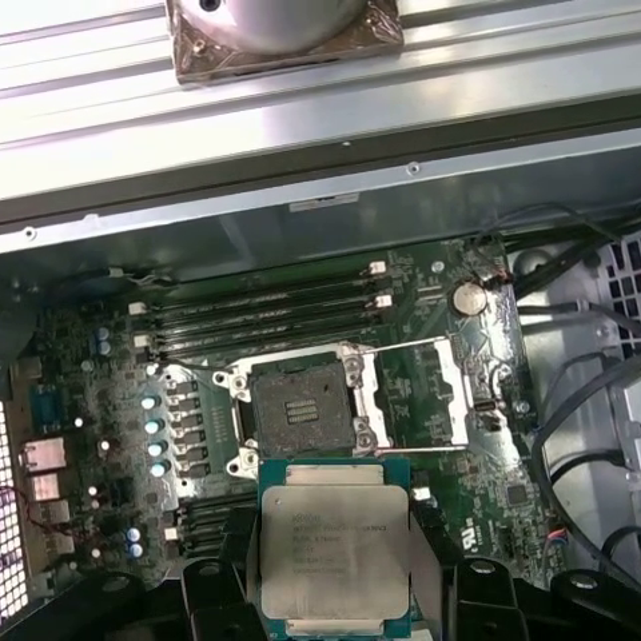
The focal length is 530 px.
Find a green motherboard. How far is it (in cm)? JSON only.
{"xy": [386, 353], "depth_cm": 32.9}
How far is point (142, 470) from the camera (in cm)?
32.6
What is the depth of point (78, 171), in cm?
36.9
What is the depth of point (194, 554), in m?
0.313
